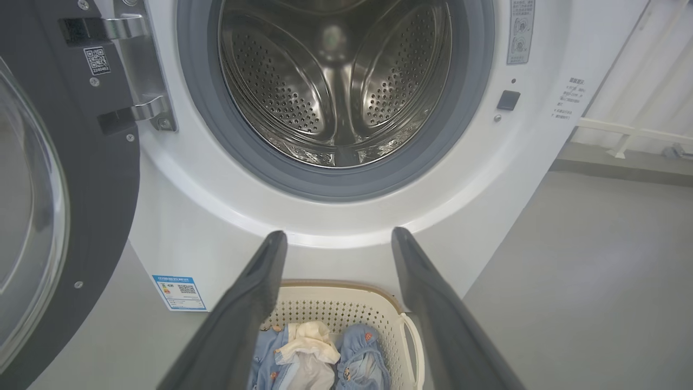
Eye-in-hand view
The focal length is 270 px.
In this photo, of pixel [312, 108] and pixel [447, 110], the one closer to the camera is pixel [447, 110].
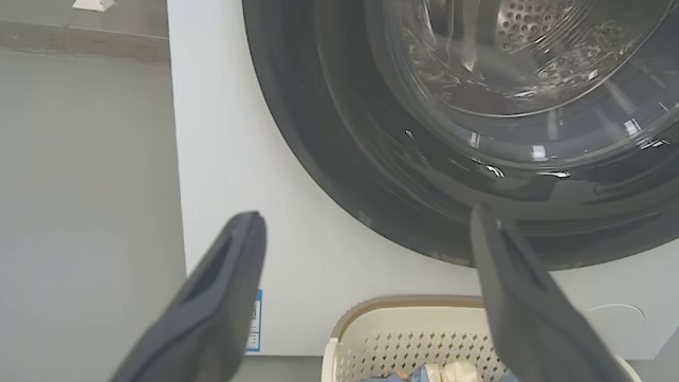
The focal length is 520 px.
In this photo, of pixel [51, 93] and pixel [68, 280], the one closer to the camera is pixel [68, 280].
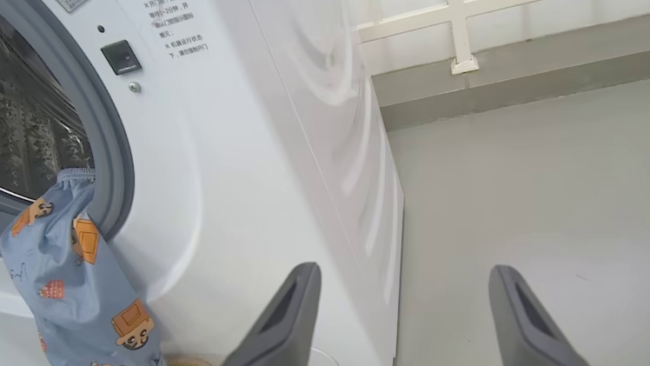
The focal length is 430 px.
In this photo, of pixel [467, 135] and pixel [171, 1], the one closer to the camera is pixel [171, 1].
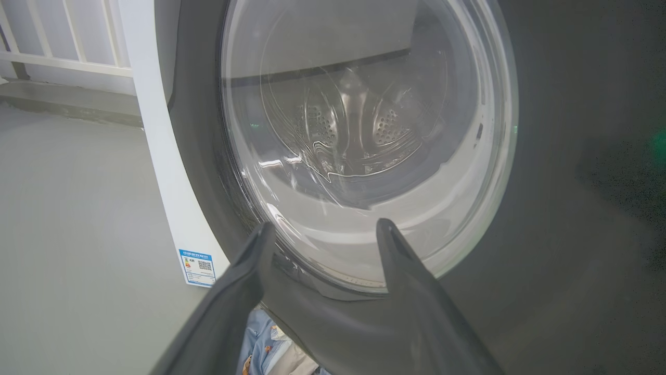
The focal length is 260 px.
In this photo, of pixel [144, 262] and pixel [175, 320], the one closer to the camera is pixel [175, 320].
